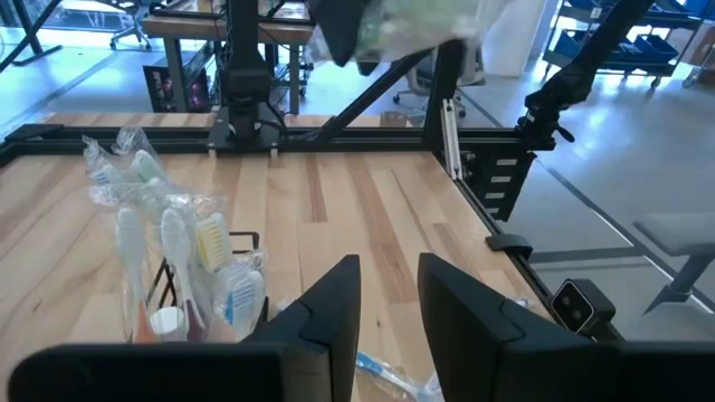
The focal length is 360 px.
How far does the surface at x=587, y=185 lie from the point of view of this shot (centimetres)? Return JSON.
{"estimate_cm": 235.2}
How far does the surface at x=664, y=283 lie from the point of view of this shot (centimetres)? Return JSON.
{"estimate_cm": 164.7}
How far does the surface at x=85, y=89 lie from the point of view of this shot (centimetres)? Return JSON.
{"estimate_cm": 288.3}
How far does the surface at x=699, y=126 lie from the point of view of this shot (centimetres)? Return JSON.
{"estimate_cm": 343.7}
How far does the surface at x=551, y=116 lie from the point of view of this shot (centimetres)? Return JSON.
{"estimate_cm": 73.1}
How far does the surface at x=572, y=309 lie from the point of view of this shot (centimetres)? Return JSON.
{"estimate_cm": 37.3}
